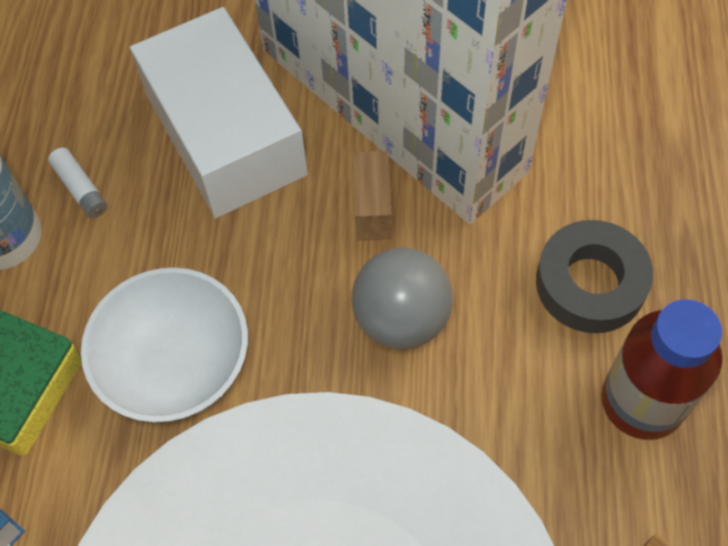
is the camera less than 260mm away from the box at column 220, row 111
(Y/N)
N

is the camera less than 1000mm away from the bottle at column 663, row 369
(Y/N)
Y

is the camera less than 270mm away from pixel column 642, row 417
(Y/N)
N

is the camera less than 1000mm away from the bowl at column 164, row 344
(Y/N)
Y

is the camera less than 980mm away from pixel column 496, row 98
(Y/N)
Y

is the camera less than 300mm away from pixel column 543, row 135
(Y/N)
N

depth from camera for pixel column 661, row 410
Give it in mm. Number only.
515

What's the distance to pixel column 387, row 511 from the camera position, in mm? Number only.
538

